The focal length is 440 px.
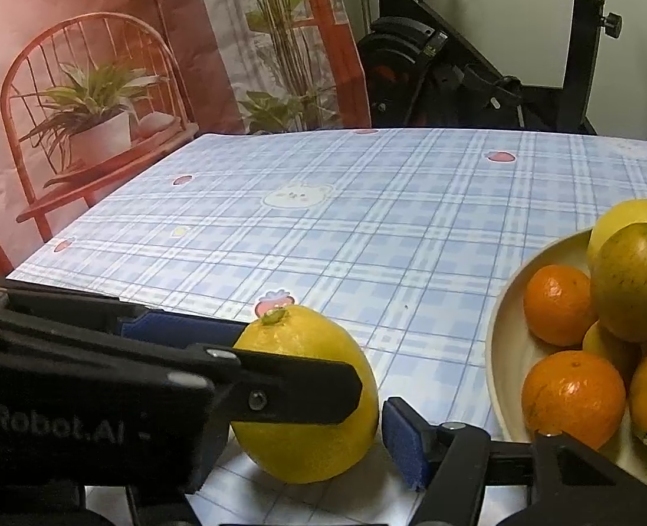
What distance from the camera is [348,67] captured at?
44.94 inches

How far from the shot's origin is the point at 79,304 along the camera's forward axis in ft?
0.449

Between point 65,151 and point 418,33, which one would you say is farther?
point 418,33

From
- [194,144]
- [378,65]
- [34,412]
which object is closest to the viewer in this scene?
[34,412]

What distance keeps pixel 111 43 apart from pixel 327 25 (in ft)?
1.843

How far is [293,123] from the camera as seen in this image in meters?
1.115

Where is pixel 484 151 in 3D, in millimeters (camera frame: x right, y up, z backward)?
(150, 106, -385)

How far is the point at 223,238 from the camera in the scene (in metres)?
0.347

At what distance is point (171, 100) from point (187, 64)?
3.65 inches

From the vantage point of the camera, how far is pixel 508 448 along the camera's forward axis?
8.7 cm

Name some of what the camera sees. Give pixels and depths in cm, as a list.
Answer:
- printed backdrop (72, 56): 74.1 cm
- plate (508, 357): 16.8 cm

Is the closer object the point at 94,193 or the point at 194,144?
the point at 194,144

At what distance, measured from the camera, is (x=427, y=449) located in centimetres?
9.4

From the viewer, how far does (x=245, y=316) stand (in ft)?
0.837

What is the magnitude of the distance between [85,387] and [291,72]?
1.125 meters

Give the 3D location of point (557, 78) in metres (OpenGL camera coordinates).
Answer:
(0.682, 0.548, -1.074)

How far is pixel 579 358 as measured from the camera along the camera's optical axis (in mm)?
133

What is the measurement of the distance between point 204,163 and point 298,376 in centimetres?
47.7
